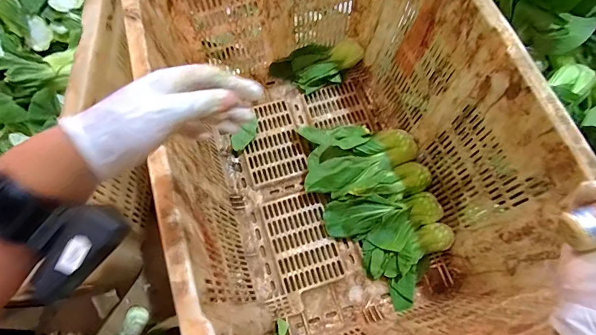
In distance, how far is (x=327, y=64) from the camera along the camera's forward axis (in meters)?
0.823

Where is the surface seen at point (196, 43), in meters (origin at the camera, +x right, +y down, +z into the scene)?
(-0.206, -0.252, 0.736)

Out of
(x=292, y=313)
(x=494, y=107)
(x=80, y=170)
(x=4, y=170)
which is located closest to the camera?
(x=4, y=170)

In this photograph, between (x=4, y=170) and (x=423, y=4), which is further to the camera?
(x=423, y=4)

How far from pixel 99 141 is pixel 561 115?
1.582 ft

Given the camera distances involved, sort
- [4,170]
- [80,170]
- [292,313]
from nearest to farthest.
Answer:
[4,170] → [80,170] → [292,313]

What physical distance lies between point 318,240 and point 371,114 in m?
0.316

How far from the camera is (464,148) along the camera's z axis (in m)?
0.622

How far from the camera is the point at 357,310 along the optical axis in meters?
0.694

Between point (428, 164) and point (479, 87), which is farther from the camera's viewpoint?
point (428, 164)

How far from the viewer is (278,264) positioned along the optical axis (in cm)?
71.6

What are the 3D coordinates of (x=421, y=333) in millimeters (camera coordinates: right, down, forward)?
(167, 225, 497)

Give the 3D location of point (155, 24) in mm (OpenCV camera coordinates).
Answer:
(-224, -225, 571)

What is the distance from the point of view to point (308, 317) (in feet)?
2.254

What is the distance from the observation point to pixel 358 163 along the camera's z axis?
733mm

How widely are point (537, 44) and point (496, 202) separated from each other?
0.272 m

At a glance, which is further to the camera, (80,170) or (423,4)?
(423,4)

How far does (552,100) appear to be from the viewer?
1.431 feet

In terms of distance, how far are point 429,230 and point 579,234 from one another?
1.611 ft

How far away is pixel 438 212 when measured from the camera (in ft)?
2.322

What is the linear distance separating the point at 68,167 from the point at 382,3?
660 mm

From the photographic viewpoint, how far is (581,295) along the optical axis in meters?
0.205

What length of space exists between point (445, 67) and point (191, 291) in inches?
20.34
